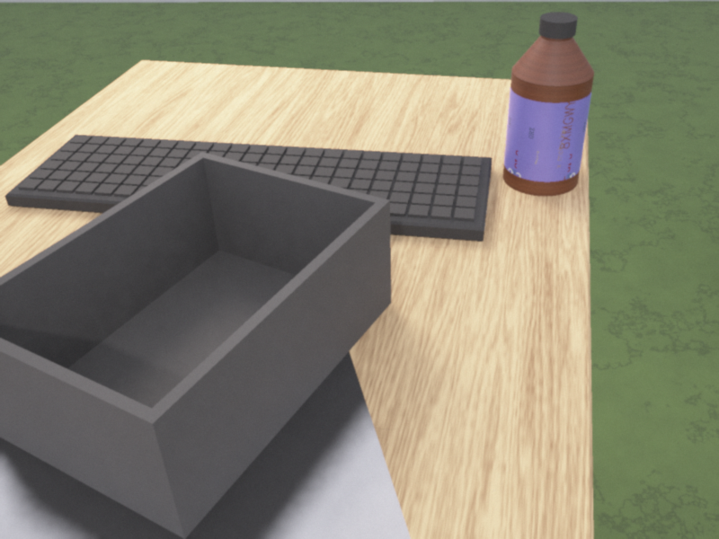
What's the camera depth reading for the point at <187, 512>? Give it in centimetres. 38.9
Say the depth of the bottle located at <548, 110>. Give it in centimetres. 62.6
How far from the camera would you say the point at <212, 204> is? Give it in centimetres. 58.8
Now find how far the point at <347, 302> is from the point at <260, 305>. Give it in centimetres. 9.1
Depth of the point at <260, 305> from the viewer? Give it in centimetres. 55.0
